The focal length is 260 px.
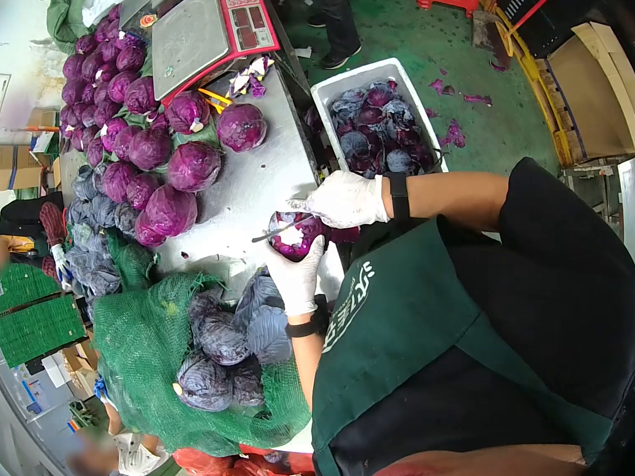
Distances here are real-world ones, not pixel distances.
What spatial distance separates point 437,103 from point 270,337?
4.288 ft

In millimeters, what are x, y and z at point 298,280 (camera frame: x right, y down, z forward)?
(-29, 66, 392)

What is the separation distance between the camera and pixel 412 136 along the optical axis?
967 mm

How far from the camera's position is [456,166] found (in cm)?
114.7

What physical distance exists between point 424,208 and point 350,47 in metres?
1.234

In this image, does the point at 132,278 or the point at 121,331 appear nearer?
the point at 121,331

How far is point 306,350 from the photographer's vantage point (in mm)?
372

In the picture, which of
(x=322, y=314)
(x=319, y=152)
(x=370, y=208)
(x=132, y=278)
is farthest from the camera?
(x=319, y=152)

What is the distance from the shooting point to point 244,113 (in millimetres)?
425

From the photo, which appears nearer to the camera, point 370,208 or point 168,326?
point 370,208

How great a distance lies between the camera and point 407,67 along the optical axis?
1.111 m

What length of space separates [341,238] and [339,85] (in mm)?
796

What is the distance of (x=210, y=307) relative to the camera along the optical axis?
0.534 meters

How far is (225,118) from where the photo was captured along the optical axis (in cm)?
42.2

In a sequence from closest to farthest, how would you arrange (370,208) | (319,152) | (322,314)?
(370,208), (322,314), (319,152)

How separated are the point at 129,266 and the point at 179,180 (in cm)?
34.6

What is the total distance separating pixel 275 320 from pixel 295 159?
35.7 centimetres

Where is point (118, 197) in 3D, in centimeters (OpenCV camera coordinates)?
(-56.0, -11.0, 55.7)

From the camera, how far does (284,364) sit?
1.683 feet

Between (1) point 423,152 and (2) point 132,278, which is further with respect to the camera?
(1) point 423,152

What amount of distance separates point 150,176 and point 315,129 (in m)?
0.718

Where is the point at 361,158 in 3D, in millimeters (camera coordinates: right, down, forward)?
(185, -326, 1015)

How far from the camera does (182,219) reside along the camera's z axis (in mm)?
494
